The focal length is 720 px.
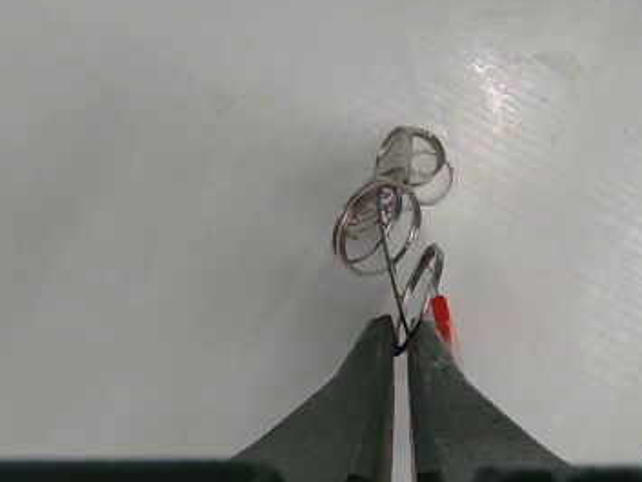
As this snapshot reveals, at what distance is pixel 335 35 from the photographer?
0.29 meters

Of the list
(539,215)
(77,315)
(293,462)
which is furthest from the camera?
(77,315)

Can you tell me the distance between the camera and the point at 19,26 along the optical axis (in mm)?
304

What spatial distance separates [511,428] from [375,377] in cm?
2.7

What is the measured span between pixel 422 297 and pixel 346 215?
4.6 centimetres

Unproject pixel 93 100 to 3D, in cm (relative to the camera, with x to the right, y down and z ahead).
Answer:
(-9.1, -5.7, 30.2)

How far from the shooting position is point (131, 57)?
30.0 centimetres

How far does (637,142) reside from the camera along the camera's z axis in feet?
0.92

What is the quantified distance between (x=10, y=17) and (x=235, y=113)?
0.10 metres

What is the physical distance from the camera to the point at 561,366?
0.940 feet

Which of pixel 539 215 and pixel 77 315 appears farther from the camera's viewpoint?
pixel 77 315

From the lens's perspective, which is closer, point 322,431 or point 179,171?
point 322,431

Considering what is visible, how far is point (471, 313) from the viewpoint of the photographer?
0.29 meters

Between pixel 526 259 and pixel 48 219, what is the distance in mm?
196

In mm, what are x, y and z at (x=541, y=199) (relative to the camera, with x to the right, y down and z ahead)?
(90, -17, 285)

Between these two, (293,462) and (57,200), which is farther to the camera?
(57,200)

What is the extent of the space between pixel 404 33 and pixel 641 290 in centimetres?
14.4

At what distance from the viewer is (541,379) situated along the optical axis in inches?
11.32

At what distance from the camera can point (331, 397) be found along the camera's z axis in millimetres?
100

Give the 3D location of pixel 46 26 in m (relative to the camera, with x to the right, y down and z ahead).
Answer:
(-0.110, -0.087, 0.303)

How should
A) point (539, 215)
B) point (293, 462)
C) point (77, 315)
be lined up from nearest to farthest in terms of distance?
point (293, 462) < point (539, 215) < point (77, 315)

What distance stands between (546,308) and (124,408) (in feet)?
0.59

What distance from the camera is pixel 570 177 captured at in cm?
28.4
